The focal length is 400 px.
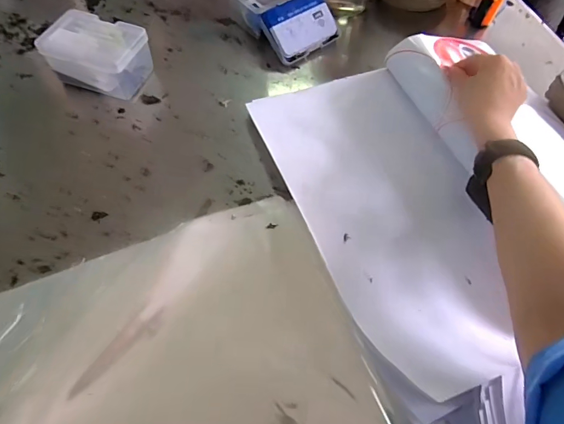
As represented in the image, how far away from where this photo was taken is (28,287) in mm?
438

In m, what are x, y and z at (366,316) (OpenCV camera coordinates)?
(0.088, 0.107, 0.425)

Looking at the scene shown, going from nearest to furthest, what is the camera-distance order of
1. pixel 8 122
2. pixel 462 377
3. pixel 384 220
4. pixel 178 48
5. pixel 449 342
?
1. pixel 462 377
2. pixel 449 342
3. pixel 384 220
4. pixel 8 122
5. pixel 178 48

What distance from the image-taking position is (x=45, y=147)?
54.6cm

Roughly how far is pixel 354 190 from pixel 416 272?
0.411ft

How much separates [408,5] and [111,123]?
589 millimetres

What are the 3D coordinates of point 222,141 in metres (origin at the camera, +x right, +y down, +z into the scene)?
(-0.084, -0.100, 0.568)

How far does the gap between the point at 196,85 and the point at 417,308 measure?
447 millimetres

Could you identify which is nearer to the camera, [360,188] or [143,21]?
[360,188]

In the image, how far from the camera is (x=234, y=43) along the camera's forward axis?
0.67 metres

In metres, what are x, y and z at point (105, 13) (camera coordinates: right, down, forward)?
(-0.305, -0.345, 0.691)

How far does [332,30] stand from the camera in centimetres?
66.6

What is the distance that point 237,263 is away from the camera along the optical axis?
1.505 feet

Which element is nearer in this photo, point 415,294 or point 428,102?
point 415,294

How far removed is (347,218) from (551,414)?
278 millimetres

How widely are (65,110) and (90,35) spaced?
11.1 centimetres

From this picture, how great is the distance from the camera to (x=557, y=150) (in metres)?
0.54

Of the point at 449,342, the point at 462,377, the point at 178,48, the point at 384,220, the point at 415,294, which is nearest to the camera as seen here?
the point at 462,377

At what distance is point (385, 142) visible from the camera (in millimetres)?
565

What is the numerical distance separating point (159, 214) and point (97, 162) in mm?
117

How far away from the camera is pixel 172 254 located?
0.45 metres

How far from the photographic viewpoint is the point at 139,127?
0.58 m
